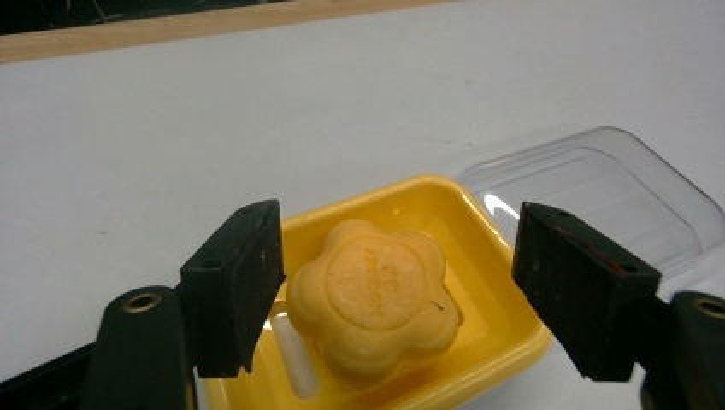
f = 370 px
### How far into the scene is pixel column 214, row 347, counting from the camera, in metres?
It's about 0.071 metres away.

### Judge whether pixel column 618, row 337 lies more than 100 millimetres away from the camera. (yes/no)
no

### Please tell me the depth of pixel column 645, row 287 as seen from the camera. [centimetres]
It's 6.8 centimetres away.

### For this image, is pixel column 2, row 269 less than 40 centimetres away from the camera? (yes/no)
yes

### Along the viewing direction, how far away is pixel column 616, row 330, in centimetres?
Close to 7.1 centimetres.

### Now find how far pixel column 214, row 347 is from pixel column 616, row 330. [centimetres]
They're about 7.7 centimetres apart.

